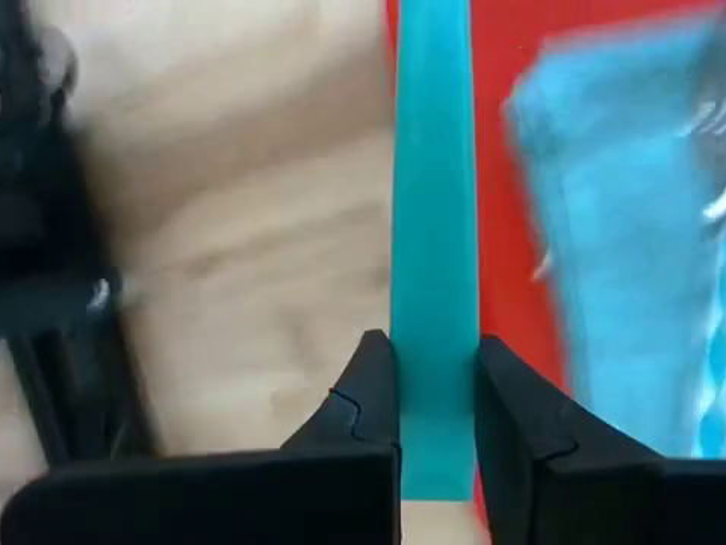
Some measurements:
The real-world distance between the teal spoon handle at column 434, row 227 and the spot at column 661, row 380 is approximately 18.8 cm.
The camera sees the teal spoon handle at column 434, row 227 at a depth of 9.5 cm.
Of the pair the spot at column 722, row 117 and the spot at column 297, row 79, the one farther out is the spot at column 297, row 79.
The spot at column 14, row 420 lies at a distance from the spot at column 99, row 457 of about 6.1 cm.
